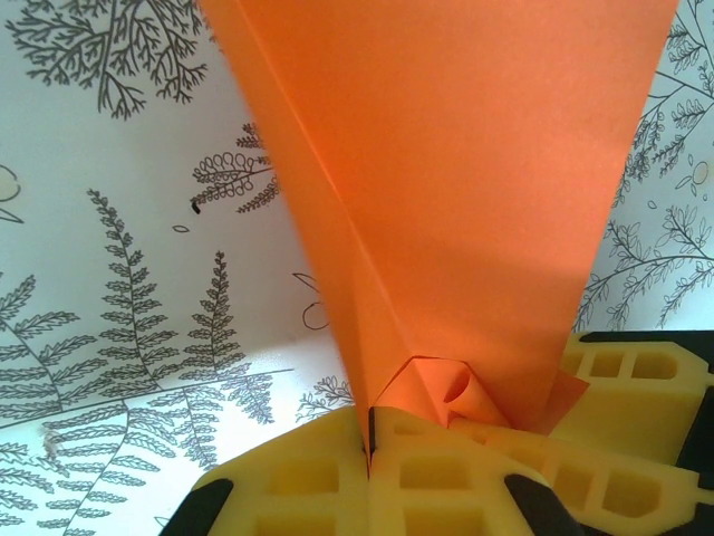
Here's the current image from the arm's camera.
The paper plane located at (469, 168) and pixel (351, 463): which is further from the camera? the paper plane located at (469, 168)
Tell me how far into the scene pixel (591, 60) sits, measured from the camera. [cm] around 8.4 cm
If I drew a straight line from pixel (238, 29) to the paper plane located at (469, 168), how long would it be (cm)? around 5.8 cm
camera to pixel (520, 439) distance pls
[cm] around 10.8 cm
